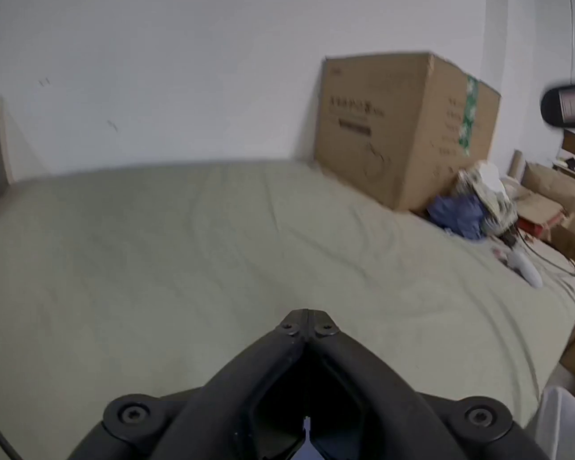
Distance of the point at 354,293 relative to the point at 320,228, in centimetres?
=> 23.0 centimetres
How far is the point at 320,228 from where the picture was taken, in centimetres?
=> 62.3 centimetres
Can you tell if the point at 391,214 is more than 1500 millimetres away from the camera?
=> no
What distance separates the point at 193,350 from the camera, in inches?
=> 12.1 inches
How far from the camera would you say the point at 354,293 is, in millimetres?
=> 428 millimetres
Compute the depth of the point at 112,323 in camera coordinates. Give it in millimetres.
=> 314 millimetres
